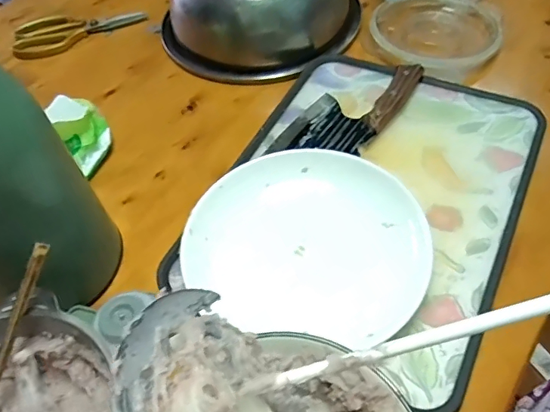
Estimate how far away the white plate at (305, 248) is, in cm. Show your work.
Opposite edges: (180, 248), (432, 248)
True size across the line of sight ≈ 23.5 cm
Size in the image = 432 - 180 = 252 px
Focal length ≈ 490 px
Distance = focal length · true size / size in the image = 490 · 23.5 / 252 = 45.7 cm
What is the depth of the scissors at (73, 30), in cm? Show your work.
Opposite edges: (12, 51), (147, 13)
True size across the line of sight ≈ 21.4 cm
Size in the image = √((147 - 12)² + (51 - 13)²) = 140 px
Distance = focal length · true size / size in the image = 490 · 21.4 / 140 = 74.9 cm
